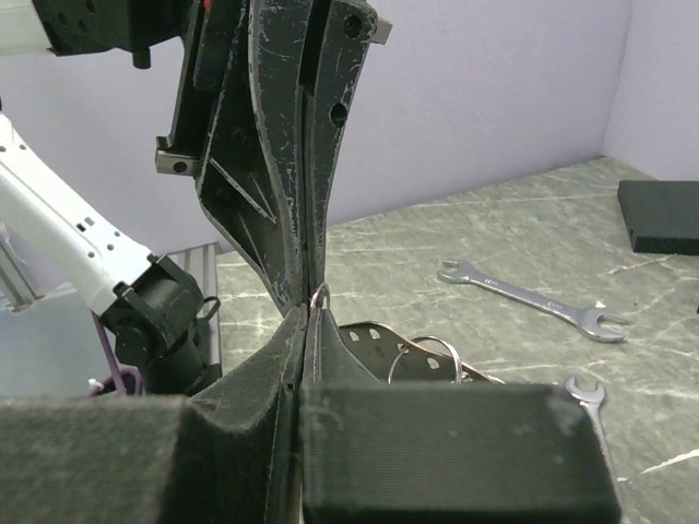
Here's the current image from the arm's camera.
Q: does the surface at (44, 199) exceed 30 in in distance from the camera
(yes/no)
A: no
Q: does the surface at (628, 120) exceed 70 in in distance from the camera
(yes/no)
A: no
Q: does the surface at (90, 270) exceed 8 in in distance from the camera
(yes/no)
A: yes
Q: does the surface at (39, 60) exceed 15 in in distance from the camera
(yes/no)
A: yes
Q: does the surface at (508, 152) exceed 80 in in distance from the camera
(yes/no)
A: no
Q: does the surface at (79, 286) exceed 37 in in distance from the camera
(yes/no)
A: no
